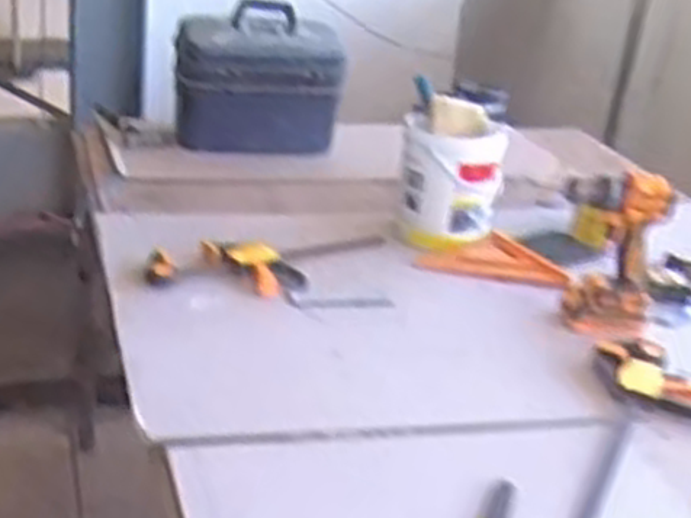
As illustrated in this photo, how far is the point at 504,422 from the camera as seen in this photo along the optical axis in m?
1.35

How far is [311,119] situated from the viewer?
7.252 ft

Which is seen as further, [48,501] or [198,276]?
[48,501]

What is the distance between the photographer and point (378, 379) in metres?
1.43

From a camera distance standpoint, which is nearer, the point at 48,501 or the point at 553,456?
the point at 553,456

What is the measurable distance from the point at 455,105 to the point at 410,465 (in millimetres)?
782

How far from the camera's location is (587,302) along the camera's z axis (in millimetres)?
1606

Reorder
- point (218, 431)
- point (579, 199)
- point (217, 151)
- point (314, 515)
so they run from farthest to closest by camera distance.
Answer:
point (217, 151), point (579, 199), point (218, 431), point (314, 515)

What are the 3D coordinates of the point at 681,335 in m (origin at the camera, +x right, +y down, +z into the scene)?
(0.493, 0.114, 1.630)

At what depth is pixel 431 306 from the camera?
1.62 metres

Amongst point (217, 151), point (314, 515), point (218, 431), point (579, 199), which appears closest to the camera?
point (314, 515)

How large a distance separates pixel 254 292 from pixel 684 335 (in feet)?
2.10

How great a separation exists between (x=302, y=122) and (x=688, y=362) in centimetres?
97.7

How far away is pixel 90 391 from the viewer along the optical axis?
257.5cm

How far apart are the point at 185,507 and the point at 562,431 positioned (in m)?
0.49

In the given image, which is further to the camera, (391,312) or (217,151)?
(217,151)

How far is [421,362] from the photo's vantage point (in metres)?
1.48

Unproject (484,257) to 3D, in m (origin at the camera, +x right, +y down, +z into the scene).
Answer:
(0.228, -0.002, 1.798)

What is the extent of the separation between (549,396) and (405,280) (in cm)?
35.6

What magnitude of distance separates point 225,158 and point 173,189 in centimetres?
18.7

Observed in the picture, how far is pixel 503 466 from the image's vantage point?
1.25m

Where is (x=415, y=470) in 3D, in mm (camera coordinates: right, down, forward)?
(79, 244, 1227)

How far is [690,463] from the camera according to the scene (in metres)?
1.31
